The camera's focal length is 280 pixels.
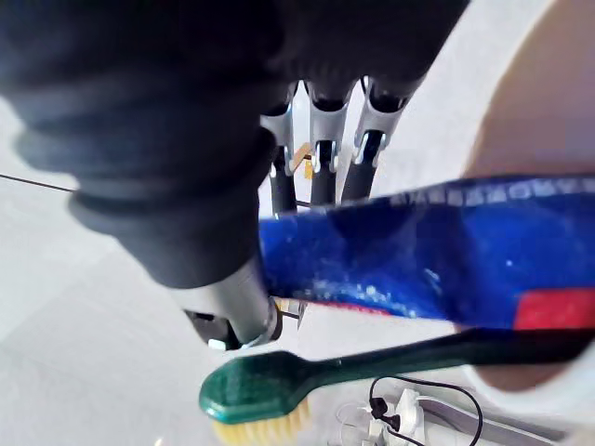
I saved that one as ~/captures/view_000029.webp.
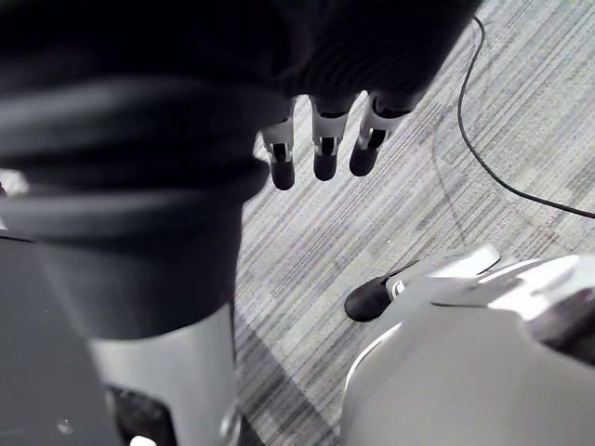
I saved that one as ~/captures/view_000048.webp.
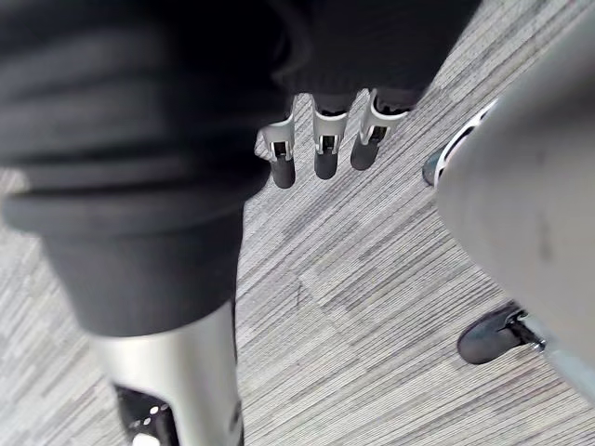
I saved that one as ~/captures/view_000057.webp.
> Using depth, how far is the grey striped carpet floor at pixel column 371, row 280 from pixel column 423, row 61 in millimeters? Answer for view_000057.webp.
580 mm
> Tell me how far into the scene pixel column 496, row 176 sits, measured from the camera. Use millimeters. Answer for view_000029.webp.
103 mm
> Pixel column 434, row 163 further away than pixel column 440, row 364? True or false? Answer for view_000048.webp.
True
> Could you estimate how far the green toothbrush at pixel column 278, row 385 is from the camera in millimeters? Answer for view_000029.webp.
82 mm
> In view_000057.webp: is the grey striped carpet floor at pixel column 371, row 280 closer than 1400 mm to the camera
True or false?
True
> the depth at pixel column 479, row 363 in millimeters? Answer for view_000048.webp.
113 mm
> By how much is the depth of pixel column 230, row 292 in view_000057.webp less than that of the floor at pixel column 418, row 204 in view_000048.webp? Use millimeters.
513 mm
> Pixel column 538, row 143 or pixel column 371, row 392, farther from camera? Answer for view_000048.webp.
Pixel column 538, row 143
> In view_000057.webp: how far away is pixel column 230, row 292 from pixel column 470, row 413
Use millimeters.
787 mm
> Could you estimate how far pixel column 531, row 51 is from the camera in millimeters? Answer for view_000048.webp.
561 mm
